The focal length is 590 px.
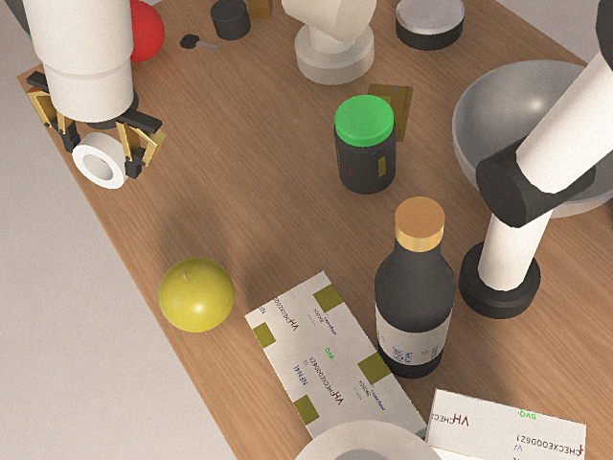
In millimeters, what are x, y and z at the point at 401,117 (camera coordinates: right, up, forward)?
(113, 133, 702)

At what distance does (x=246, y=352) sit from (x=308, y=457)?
0.984ft

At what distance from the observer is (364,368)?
0.518 m

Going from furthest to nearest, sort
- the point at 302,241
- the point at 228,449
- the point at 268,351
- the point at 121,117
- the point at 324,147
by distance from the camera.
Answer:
1. the point at 228,449
2. the point at 324,147
3. the point at 302,241
4. the point at 268,351
5. the point at 121,117

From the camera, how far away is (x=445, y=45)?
2.440 ft

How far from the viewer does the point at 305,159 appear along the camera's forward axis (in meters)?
0.689

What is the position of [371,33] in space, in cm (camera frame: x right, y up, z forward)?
(8.0, 24.3, 73.5)

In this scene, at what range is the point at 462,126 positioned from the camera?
0.625m

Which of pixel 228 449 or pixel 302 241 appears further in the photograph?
pixel 228 449

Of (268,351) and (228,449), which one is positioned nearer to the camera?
(268,351)

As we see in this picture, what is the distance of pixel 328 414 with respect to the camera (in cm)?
50.1

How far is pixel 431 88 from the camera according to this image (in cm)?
72.1

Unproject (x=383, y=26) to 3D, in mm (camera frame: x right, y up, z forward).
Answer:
(102, 269, 787)

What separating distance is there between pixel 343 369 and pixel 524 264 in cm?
17.8

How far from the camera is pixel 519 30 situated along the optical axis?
2.469ft

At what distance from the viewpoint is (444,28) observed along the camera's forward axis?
0.723m

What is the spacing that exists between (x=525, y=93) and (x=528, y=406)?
0.331 m

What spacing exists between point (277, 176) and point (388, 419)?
0.305 m

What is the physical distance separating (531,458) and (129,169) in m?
0.401

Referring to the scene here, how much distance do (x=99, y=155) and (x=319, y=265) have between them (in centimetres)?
23.9

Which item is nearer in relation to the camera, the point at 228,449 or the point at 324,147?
the point at 324,147

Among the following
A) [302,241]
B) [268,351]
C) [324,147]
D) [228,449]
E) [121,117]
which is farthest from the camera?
[228,449]

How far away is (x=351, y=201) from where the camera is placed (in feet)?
2.135
